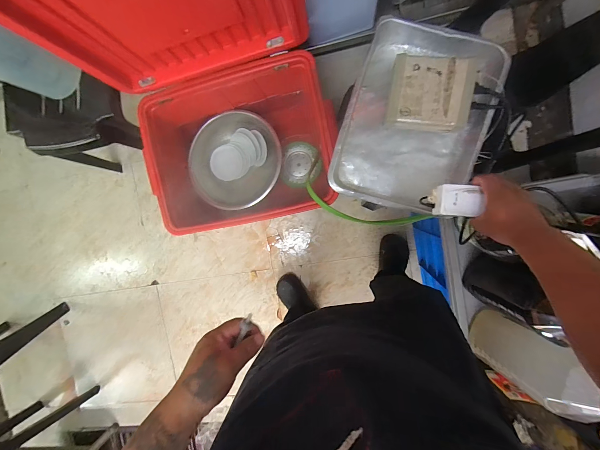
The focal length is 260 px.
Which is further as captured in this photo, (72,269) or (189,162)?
(72,269)

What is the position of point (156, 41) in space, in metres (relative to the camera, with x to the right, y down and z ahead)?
(-0.354, -0.453, 0.651)

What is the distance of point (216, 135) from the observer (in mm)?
1041

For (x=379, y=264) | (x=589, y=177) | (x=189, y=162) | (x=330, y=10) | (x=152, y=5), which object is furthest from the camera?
(x=379, y=264)

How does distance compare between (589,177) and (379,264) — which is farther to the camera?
(379,264)

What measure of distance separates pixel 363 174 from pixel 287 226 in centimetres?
54.2

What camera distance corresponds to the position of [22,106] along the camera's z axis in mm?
899

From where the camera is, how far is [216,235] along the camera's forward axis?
123.1 centimetres

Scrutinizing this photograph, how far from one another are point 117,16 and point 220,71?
30.6 centimetres

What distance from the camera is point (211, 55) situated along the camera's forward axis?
753 millimetres

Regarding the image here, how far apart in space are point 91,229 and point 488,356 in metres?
1.696

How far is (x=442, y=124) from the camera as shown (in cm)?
59.9

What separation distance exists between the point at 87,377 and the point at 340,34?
1933mm

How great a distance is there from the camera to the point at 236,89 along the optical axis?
0.923 meters

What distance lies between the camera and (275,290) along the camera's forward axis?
1211 mm

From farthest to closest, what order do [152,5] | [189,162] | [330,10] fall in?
[189,162] > [330,10] > [152,5]

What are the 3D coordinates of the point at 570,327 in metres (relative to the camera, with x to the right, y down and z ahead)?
(0.326, 0.124, 0.317)

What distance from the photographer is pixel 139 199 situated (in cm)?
124.8

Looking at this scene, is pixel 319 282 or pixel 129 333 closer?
pixel 319 282

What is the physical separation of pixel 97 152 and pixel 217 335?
1255mm

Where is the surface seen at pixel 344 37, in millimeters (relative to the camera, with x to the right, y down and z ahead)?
(148, -626, 880)

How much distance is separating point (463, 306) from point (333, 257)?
20.21 inches

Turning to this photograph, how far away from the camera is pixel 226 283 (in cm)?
124.6
